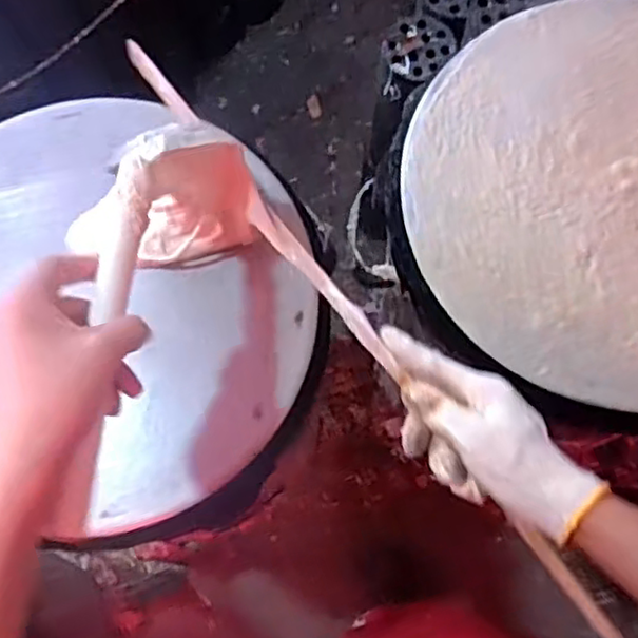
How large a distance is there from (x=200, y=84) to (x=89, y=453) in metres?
1.33

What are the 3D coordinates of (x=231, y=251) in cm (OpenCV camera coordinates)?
(-7.2, -5.1, 59.1)

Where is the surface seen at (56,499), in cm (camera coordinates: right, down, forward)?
(-13.0, 9.1, 34.1)

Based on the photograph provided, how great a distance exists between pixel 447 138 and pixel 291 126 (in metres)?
0.99

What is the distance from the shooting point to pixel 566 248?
588mm

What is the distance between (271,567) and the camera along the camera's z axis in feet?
4.18

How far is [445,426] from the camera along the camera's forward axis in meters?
0.45

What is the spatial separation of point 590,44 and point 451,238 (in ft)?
0.73

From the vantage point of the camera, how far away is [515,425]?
44.0 centimetres

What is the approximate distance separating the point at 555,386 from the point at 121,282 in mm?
339

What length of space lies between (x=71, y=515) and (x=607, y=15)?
0.61 meters

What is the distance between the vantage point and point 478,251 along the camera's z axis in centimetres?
58.9

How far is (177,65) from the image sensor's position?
153.6 cm

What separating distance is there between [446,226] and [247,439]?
9.45 inches

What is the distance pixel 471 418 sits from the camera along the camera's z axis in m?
0.45

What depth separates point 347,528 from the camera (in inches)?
48.57

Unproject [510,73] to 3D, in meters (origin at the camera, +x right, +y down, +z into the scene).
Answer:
(0.169, -0.211, 0.655)

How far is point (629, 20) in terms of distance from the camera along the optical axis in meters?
0.65
